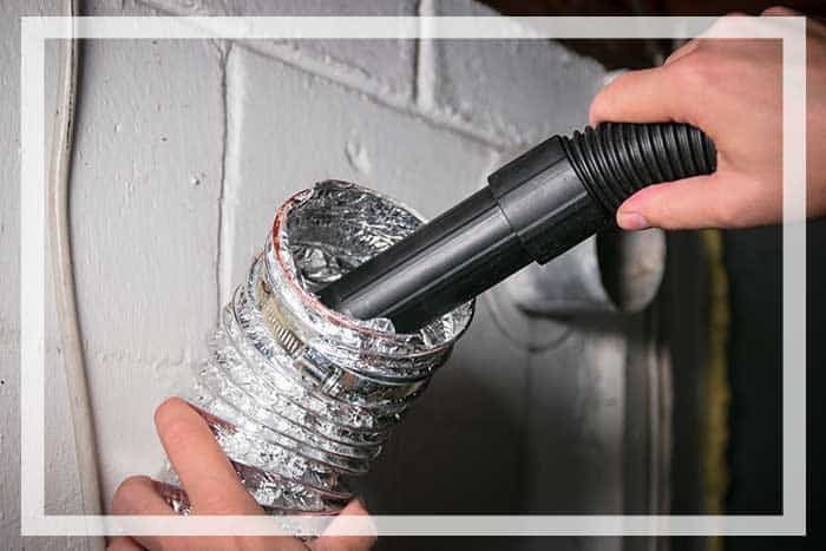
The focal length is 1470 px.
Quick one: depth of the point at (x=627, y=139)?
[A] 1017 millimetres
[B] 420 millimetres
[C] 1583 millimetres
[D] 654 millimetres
[D]
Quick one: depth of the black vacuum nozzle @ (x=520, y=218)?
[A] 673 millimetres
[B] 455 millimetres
[A]
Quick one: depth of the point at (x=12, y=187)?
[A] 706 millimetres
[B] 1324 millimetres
[A]
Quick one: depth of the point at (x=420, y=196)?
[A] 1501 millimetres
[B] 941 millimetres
[B]
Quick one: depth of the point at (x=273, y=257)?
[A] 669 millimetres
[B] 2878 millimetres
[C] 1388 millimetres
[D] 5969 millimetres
[A]
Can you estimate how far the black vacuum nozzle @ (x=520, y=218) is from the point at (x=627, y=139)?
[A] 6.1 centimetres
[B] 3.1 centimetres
[A]
